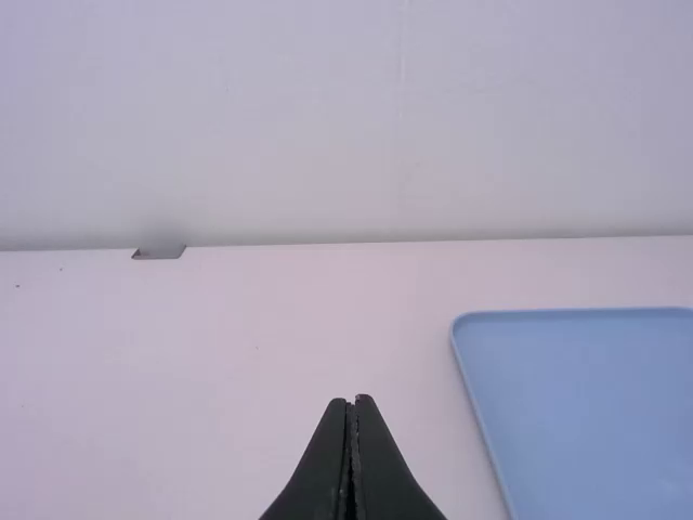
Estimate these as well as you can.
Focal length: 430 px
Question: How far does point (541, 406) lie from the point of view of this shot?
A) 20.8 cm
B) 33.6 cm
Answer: B

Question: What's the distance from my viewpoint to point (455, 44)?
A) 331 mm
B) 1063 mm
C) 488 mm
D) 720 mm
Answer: C

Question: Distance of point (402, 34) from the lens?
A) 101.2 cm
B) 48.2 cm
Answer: B

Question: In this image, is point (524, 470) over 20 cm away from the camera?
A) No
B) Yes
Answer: B

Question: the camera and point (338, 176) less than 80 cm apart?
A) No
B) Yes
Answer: B

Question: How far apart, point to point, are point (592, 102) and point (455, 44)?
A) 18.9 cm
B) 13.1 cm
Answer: A

